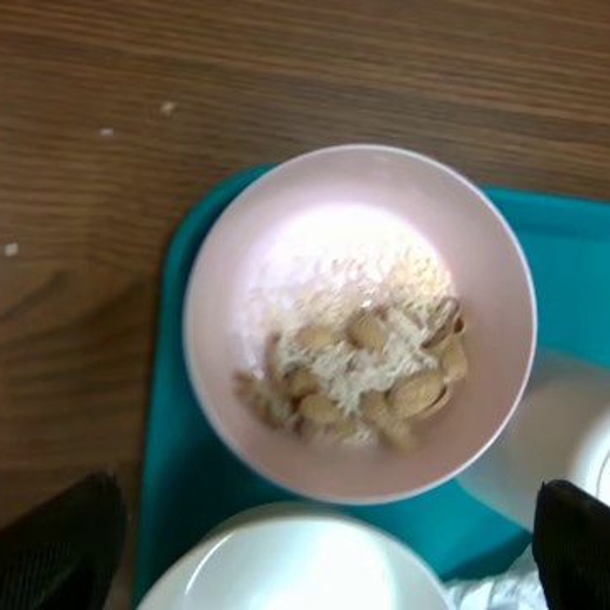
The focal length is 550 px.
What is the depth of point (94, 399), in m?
0.22
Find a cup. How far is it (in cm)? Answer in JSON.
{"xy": [607, 432], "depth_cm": 15.8}
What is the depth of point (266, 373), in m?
0.21
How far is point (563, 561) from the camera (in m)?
0.08
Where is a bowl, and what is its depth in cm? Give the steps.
Location: (351, 187)
Endpoints: (360, 144), (360, 502)
Apparent size = 502 - 144 = 358 px
True size ≈ 12.0 cm
Distance = focal length · true size / apparent size = 550 · 12.0 / 358 = 18.4 cm
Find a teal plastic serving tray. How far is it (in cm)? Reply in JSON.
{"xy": [592, 243], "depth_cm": 24.5}
